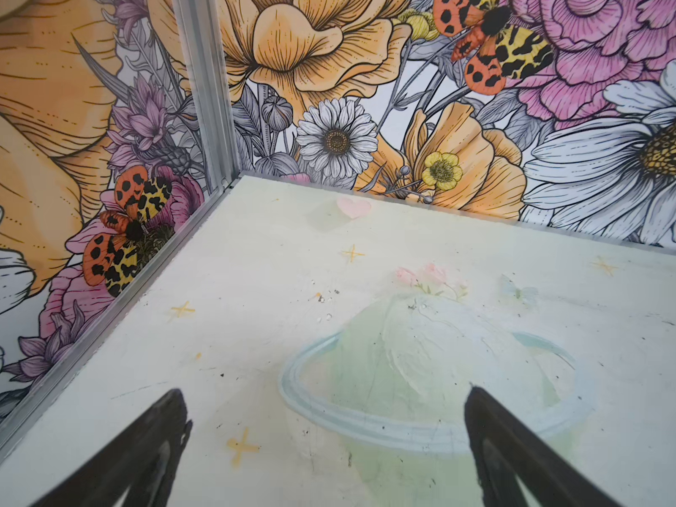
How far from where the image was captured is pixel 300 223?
0.390m

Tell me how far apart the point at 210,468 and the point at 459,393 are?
20.0cm

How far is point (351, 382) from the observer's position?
248 mm

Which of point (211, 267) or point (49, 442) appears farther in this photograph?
point (211, 267)

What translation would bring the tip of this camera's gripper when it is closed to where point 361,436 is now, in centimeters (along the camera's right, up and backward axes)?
(2.1, -8.1, -12.5)

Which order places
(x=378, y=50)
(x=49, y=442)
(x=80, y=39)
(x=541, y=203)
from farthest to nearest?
(x=541, y=203), (x=378, y=50), (x=80, y=39), (x=49, y=442)

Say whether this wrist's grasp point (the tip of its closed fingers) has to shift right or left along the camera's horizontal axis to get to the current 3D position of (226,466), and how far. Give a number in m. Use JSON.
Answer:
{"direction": "left", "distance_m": 0.074}

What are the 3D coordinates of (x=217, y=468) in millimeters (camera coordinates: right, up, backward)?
(-83, -139, -198)

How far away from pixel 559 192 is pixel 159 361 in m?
0.542

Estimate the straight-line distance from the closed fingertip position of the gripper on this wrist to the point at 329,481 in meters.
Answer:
0.143

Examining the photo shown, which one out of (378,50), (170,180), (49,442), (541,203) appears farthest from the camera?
(541,203)

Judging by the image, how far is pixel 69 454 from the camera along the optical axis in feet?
0.636

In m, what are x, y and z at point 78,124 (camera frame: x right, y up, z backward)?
(-0.239, 0.111, -0.251)

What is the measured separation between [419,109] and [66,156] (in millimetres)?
402

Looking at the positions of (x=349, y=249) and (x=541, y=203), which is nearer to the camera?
(x=349, y=249)

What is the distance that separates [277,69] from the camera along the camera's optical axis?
396 mm

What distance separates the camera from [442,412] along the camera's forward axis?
0.238 meters

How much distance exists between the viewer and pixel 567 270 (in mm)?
370

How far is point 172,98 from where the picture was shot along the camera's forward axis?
0.359 meters

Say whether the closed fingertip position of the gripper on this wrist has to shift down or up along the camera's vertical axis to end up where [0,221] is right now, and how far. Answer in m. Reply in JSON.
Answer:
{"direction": "up", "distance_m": 0.071}

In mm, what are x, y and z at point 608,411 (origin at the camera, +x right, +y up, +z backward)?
(228, -125, -252)

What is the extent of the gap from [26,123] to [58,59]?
0.058m

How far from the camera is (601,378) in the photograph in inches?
10.75

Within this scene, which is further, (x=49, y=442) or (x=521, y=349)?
(x=521, y=349)

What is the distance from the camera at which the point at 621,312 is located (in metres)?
0.331

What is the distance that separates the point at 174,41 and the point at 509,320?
0.500m

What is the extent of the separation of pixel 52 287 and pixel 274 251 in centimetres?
21.1
